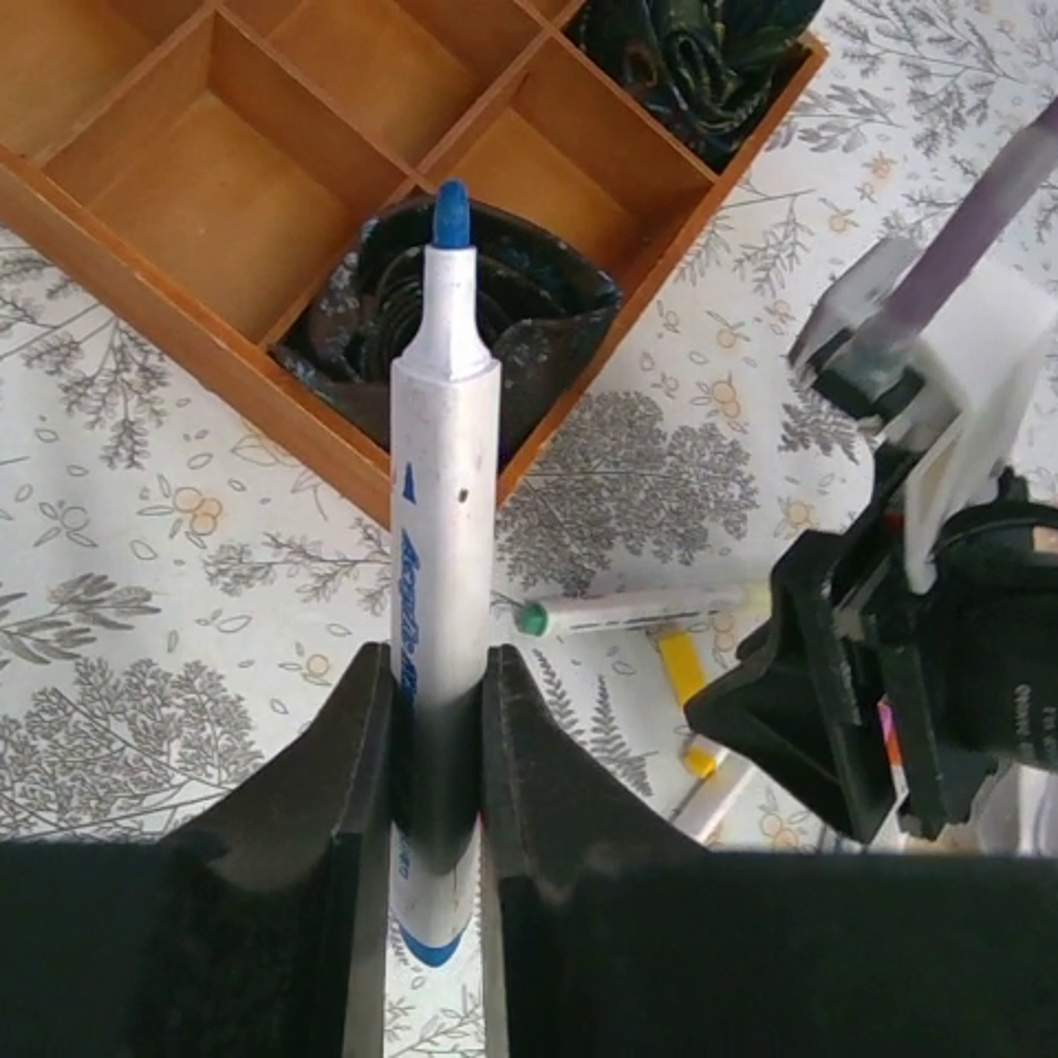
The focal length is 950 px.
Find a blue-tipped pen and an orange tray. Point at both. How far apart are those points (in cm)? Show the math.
Blue-tipped pen: pixel (444, 474), depth ≈ 10.9 cm
Orange tray: pixel (179, 201), depth ≈ 33.5 cm
Gap across the image ≈ 14.8 cm
Depth gap = 33.5 - 10.9 = 22.6 cm
Total distance = sqrt(gap across the image^2 + depth gap^2) = sqrt(14.8^2 + 22.6^2) = 27.0 cm
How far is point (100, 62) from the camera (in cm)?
33.5
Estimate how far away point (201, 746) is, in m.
0.314
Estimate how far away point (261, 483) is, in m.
0.333
